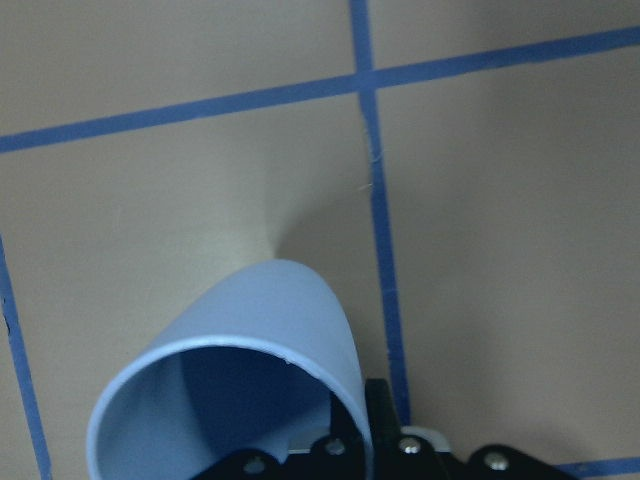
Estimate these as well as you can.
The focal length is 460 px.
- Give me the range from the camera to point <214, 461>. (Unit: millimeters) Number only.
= 160
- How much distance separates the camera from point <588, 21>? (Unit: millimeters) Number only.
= 240
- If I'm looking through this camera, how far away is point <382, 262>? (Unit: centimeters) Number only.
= 26.8
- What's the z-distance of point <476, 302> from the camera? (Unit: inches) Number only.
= 10.4
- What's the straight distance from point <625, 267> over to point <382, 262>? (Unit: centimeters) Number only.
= 13.3
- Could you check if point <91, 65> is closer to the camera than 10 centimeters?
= no
